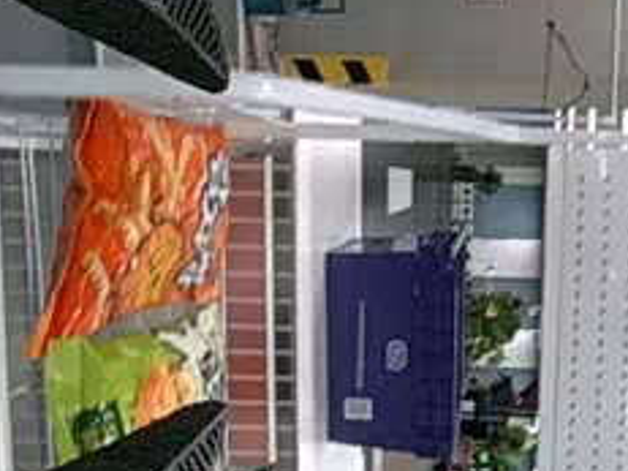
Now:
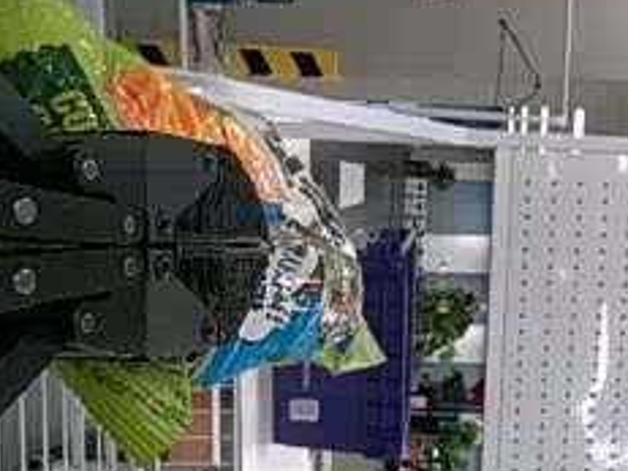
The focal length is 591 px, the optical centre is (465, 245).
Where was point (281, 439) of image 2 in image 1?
[335, 437]
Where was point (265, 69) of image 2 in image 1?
[317, 77]
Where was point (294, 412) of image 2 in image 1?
[349, 411]
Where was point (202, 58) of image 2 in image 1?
[258, 68]
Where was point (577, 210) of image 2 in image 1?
out of view
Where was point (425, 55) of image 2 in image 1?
[472, 60]
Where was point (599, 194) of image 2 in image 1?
out of view
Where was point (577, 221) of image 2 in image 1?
out of view
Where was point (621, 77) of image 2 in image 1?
out of view
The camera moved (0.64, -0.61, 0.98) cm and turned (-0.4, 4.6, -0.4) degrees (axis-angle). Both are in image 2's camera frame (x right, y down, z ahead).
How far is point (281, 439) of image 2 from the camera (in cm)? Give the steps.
Match in image 1: (335, 437)
Lens distortion: small
With the camera's turn undone = (335, 437) rotated by (0.4, -4.6, 0.4) degrees = (283, 435)
Disparity in y = 435 - 439 = -4 px, too small to triangulate
Depth: about 147.8 cm
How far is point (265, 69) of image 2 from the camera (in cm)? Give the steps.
Match in image 1: (317, 77)
Lens distortion: small
With the camera's turn undone = (317, 77) rotated by (0.4, -4.6, 0.4) degrees = (266, 67)
Disparity in y = 67 - 69 = -2 px, too small to triangulate
Depth: about 220.4 cm
